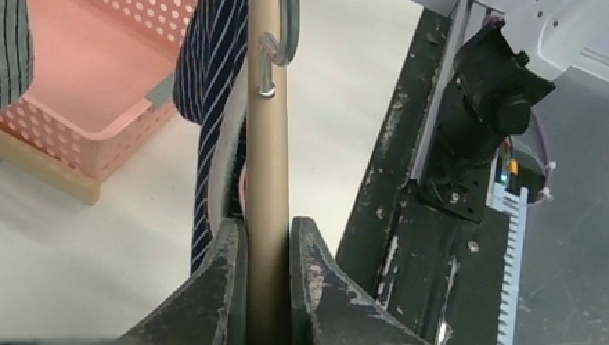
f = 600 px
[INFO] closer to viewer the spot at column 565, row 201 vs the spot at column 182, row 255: the spot at column 182, row 255
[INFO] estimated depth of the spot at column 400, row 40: 78 cm
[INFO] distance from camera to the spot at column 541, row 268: 61 cm
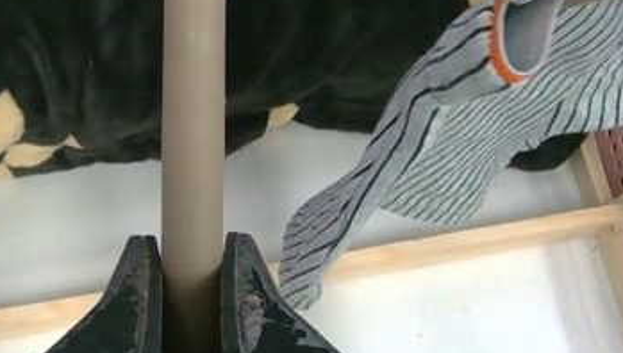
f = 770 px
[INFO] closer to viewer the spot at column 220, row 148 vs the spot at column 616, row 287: the spot at column 220, row 148
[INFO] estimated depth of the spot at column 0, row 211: 58 cm
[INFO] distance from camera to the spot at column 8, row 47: 46 cm
